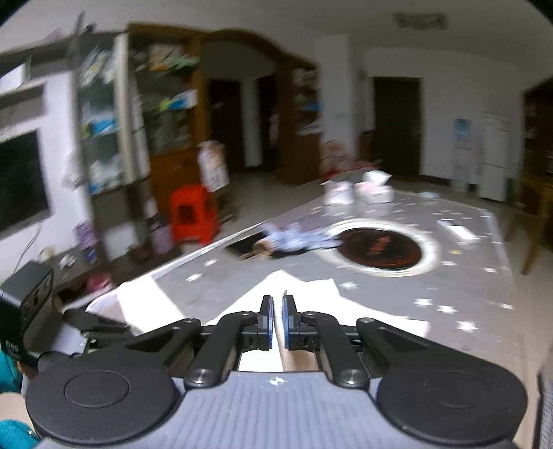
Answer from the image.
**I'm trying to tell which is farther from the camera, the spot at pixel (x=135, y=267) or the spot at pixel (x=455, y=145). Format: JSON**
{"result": "spot at pixel (x=455, y=145)"}

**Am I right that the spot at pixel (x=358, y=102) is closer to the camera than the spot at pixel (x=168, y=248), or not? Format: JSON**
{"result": false}

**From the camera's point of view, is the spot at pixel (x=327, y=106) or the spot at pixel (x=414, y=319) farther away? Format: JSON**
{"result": "spot at pixel (x=327, y=106)"}

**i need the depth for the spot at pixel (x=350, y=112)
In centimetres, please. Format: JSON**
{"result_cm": 380}

